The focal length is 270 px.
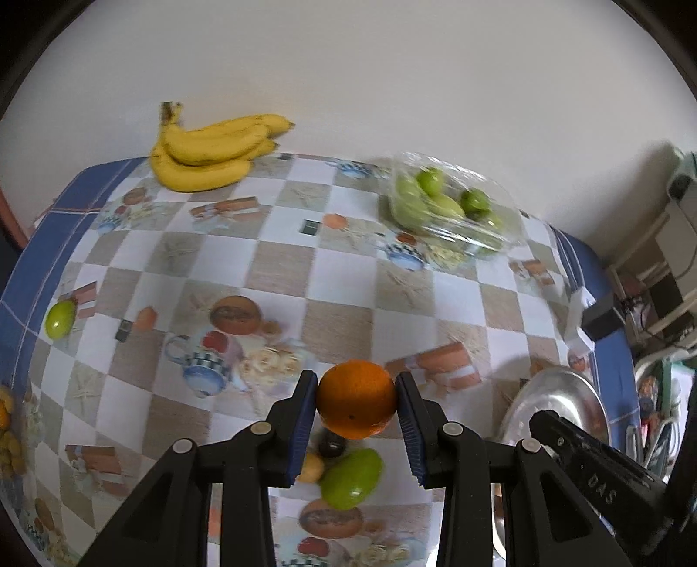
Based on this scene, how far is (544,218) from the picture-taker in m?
0.418

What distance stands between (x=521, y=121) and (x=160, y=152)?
1.793 feet

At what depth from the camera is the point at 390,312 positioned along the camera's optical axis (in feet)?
0.875

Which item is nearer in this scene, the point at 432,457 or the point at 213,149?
the point at 432,457

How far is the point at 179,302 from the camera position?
232 millimetres

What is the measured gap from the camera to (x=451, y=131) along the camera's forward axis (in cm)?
32.5

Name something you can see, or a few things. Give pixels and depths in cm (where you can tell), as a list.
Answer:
- lone green fruit [60,319]
- small dark fruit [332,445]: 18.3 cm
- small yellow fruit [312,467]: 17.3 cm

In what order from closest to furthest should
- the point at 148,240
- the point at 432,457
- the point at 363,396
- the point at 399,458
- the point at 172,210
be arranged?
the point at 432,457, the point at 363,396, the point at 399,458, the point at 148,240, the point at 172,210

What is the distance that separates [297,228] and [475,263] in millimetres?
228

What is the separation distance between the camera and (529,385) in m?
0.218

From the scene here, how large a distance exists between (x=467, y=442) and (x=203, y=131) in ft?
1.445

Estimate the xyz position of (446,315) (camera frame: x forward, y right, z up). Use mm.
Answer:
(278, 101, -9)

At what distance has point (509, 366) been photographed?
0.859 ft

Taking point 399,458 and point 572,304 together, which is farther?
point 572,304

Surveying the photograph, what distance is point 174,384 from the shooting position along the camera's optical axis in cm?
19.7

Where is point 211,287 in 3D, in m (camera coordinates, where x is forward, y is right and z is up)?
(0.246, -0.144, 0.020)

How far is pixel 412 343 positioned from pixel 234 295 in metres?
0.182

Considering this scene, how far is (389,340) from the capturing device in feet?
0.830
